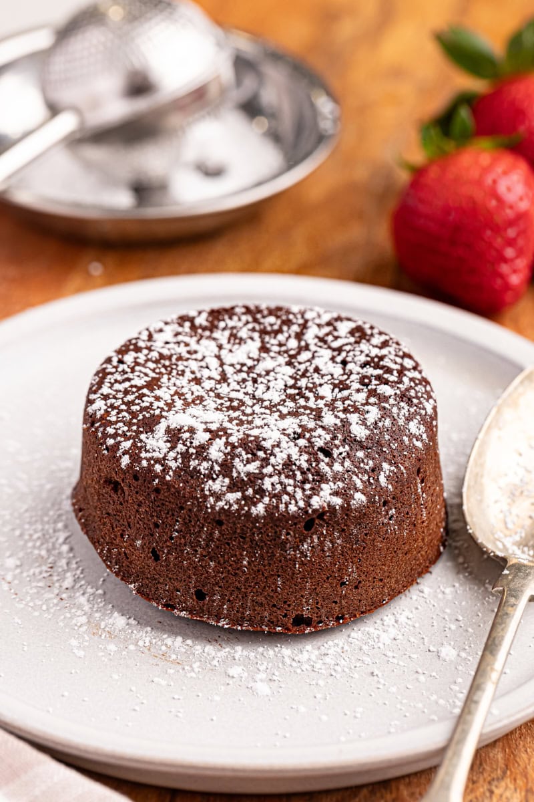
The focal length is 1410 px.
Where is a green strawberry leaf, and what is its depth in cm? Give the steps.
Position in the image: (469, 51)
Opposite edges: (441, 31), (500, 73)
Size in pixels = √((500 - 441)² + (73 - 31)²) = 72 px
Actual size ≈ 2.2 cm
Distance from the camera = focal length × actual size / size in pixels = 1410 × 2.2 / 72 = 43.1 cm
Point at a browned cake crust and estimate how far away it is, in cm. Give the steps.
Position in the image: (261, 466)
Opposite edges: (83, 446), (441, 488)
Size in pixels = √((441 - 83)² + (488 - 446)²) = 360 px
Actual size ≈ 7.2 cm
Distance from the camera = focal length × actual size / size in pixels = 1410 × 7.2 / 360 = 28.2 cm
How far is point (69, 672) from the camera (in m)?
0.267
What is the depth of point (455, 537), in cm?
30.2
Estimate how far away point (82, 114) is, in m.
0.410
